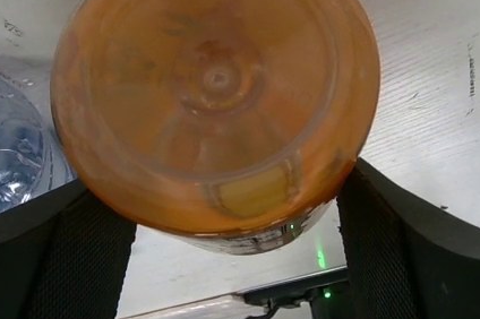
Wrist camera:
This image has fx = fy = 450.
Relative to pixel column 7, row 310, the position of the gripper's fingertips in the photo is higher.
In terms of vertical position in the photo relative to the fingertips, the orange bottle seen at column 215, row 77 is further up.
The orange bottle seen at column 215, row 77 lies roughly 5.4 cm from the fingertips.
